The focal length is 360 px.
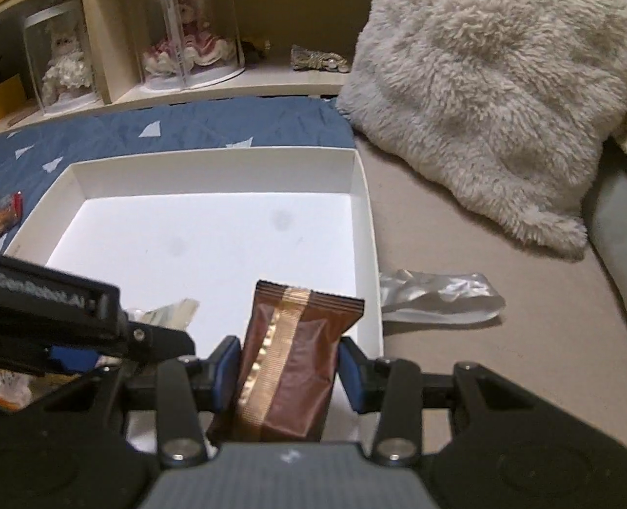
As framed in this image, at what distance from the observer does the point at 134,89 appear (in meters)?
0.563

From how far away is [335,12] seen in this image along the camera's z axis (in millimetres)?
643

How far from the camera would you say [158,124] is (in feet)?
1.519

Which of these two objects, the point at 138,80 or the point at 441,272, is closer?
the point at 441,272

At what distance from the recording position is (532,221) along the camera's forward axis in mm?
312

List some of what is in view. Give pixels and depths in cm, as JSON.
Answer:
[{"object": "brown snack bar", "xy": [290, 369], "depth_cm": 12.3}]

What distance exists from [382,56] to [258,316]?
1.148 feet

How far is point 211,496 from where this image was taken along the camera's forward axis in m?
0.044

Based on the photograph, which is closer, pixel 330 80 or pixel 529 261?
pixel 529 261

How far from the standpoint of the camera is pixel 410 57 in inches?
13.12

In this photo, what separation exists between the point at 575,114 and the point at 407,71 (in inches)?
7.07

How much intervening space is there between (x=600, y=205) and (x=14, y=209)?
0.684m

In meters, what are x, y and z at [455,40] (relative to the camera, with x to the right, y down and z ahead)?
(0.138, -0.204, 0.284)

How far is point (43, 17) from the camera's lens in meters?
0.396

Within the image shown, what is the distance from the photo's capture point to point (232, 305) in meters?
0.268

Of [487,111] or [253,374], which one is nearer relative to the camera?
[253,374]

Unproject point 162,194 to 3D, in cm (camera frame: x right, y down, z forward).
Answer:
(-16.1, -6.5, 36.1)

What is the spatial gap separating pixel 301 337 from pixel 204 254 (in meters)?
0.199
